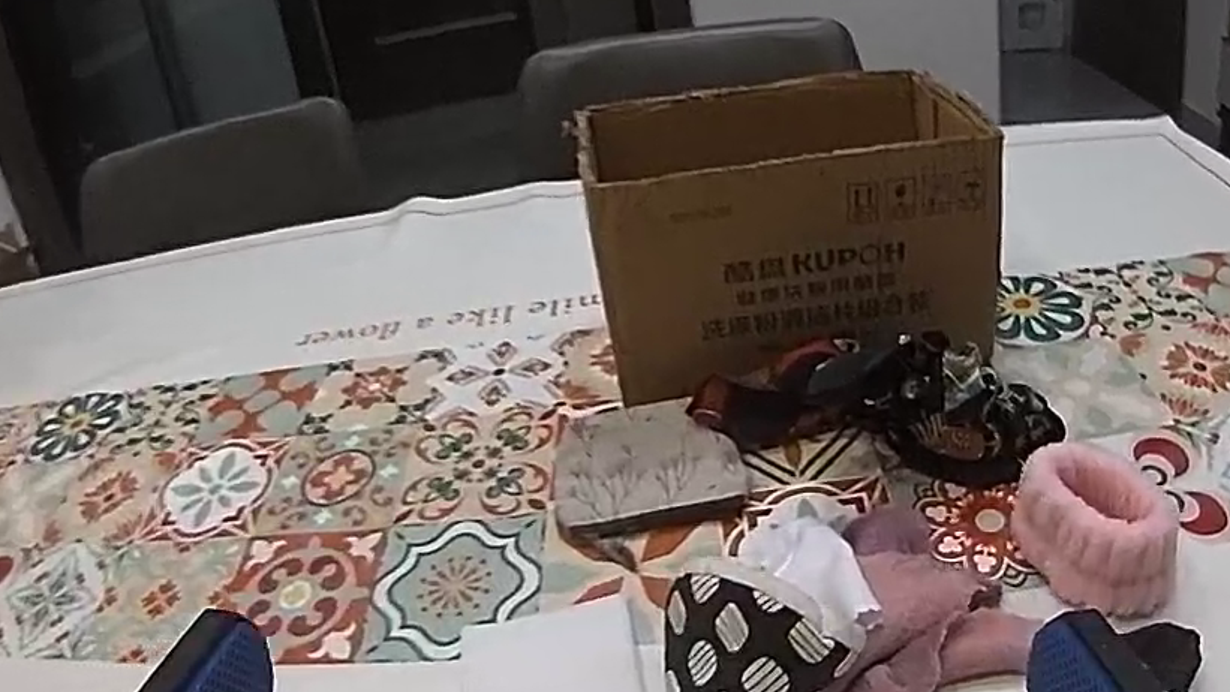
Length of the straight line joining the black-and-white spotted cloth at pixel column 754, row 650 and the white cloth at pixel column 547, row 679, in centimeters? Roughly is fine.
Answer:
11 cm
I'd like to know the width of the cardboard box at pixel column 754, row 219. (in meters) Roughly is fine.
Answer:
0.22 m
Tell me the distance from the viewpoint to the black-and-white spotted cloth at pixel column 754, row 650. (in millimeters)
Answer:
320 mm
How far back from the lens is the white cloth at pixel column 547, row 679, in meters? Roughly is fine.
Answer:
0.39 m
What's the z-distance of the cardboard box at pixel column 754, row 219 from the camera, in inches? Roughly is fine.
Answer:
19 in
